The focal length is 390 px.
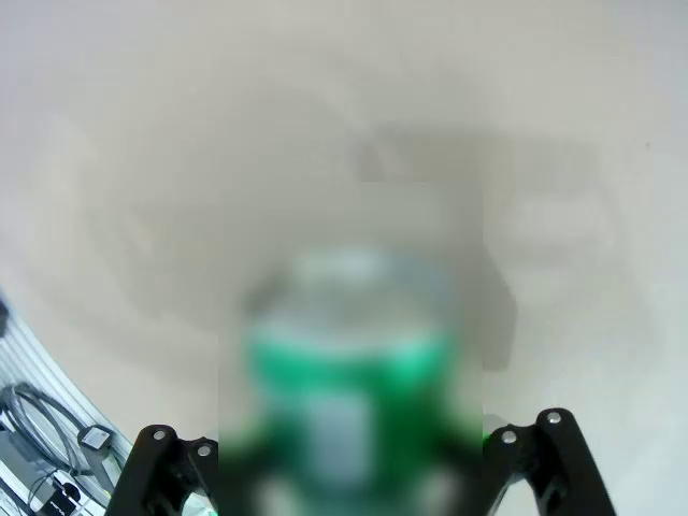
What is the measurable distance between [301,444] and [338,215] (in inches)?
2.95

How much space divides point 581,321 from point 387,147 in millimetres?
99

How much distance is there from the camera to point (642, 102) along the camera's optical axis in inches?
3.98

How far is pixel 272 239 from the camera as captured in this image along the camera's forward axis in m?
0.141

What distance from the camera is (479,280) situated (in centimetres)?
13.3

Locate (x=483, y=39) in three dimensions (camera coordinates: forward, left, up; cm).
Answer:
(10.6, -4.4, 7.2)

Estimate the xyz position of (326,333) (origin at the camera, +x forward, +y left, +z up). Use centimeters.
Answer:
(9.4, 0.5, -1.7)

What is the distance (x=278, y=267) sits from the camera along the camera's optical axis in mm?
143

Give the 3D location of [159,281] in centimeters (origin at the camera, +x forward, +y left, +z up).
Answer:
(15.7, 8.1, -0.8)

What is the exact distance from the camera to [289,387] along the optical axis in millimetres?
90

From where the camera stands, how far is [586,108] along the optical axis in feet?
0.351

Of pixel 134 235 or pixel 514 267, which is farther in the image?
pixel 134 235

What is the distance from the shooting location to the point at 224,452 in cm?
8.7

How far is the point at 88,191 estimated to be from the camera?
14.9cm

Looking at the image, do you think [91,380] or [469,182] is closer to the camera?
[469,182]

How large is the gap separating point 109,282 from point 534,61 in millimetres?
198

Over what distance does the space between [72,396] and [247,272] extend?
461 millimetres

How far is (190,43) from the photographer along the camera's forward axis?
12.1 centimetres

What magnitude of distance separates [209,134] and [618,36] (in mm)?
152

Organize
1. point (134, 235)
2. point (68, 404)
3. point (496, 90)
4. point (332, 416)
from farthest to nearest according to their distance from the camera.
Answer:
1. point (68, 404)
2. point (134, 235)
3. point (496, 90)
4. point (332, 416)

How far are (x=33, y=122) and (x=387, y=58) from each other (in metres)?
0.172

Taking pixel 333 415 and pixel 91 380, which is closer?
pixel 333 415

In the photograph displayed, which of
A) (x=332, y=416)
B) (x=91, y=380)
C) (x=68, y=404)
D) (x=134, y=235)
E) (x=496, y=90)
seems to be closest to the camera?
(x=332, y=416)
